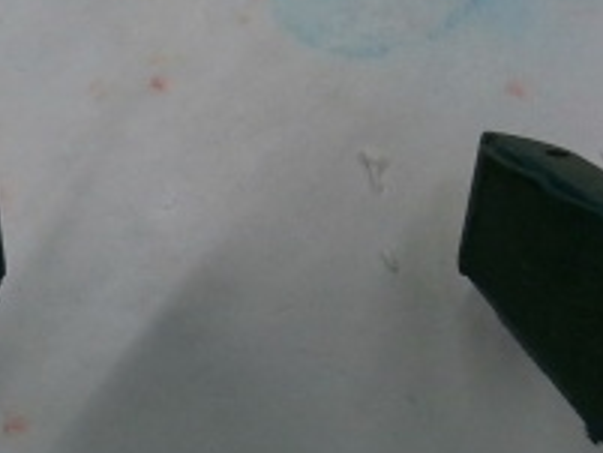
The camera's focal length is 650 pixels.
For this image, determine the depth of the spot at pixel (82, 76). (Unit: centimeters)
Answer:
around 14.3 centimeters
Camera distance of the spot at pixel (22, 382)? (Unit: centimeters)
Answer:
around 11.5 centimeters
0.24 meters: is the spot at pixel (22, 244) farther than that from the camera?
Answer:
no
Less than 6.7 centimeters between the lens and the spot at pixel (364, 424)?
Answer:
no
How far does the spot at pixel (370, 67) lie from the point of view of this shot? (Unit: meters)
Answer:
around 0.134 meters
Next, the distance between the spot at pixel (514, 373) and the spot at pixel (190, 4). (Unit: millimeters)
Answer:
around 102 millimeters
